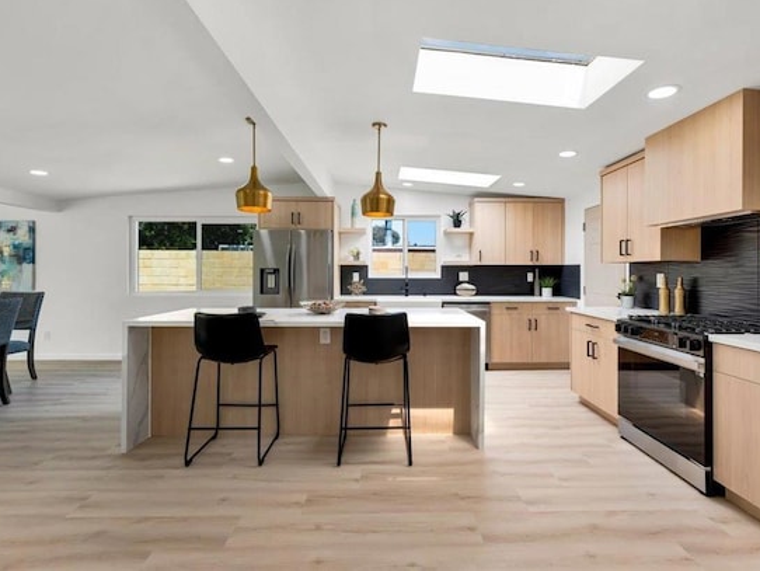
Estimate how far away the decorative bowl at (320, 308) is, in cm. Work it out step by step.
Endpoints: (301, 305), (344, 304)
Actual size ≈ 32.7 cm
Size in the image = √((344 − 301)² + (305 − 304)²) = 43 px
Focal length ≈ 440 px
Depth = focal length × actual size ÷ size in the image = 440 × 32.7 ÷ 43 = 334.6 cm
